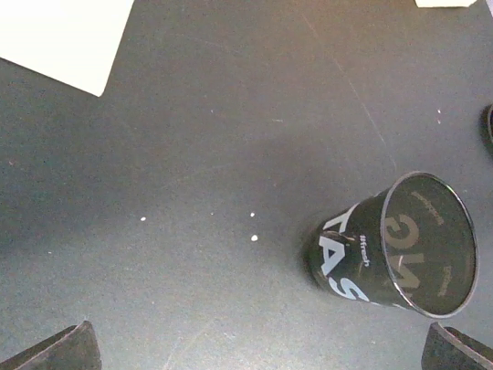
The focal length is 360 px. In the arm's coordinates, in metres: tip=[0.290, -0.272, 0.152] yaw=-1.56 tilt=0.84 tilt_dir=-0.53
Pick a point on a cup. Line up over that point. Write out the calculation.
Cup: pixel (403, 244)
Spot straight below the gripper: (145, 325)
Gap right in the picture ≈ 0.180 m
Gap up in the picture ≈ 0.060 m
Picture right, in the arm's axes = (cos(yaw), sin(yaw)) = (cos(-1.56), sin(-1.56)) = (0.011, -1.000)
Picture up, in the arm's axes = (-sin(yaw), cos(yaw)) = (1.000, 0.011)
Move = gap right * picture right + gap up * picture up = 0.180 * (0.011, -1.000) + 0.060 * (1.000, 0.011) = (0.062, -0.179) m
Target = tip + move = (0.290, -0.272) + (0.062, -0.179) = (0.352, -0.451) m
Distance to move = sqrt(0.062^2 + (-0.179)^2) = 0.189 m
Lined up before moving (within 0.02 m)? 0.189 >= 0.02, so no
